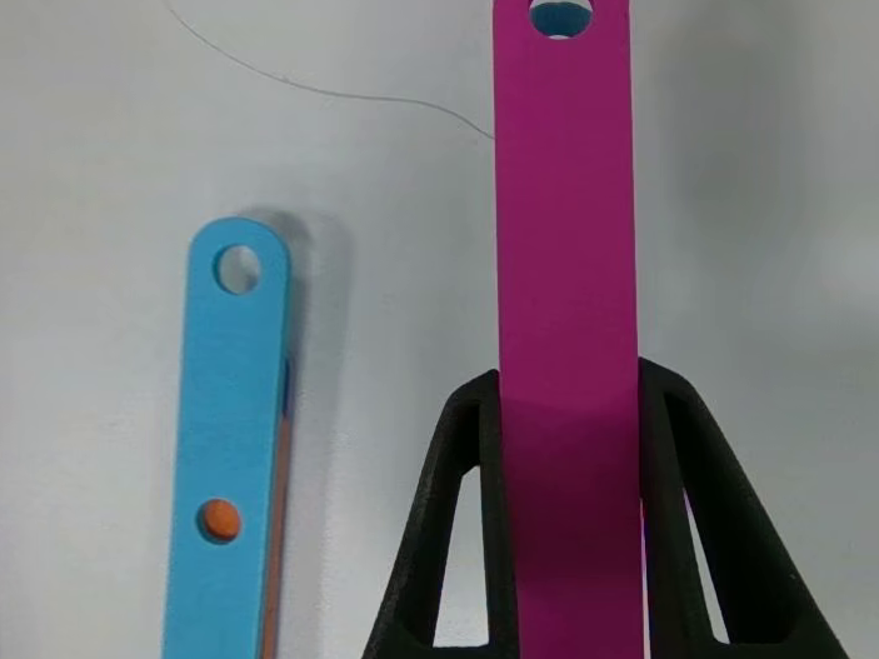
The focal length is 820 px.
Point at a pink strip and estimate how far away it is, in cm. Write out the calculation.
Position in the image: (567, 203)
Opposite edges: (500, 380), (636, 376)
Size in pixels = √((636 - 500)² + (380 - 376)²) = 136 px
True size ≈ 2.0 cm
Depth = focal length × true size / size in pixels = 820 × 2.0 / 136 = 12.1 cm
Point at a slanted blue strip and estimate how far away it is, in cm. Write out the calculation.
Position in the image: (233, 343)
Opposite edges: (173, 507), (272, 514)
Size in pixels = √((272 - 173)² + (514 - 507)²) = 99 px
True size ≈ 2.0 cm
Depth = focal length × true size / size in pixels = 820 × 2.0 / 99 = 16.6 cm
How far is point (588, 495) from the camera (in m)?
0.122
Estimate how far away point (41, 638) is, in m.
0.181
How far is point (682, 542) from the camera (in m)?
0.099
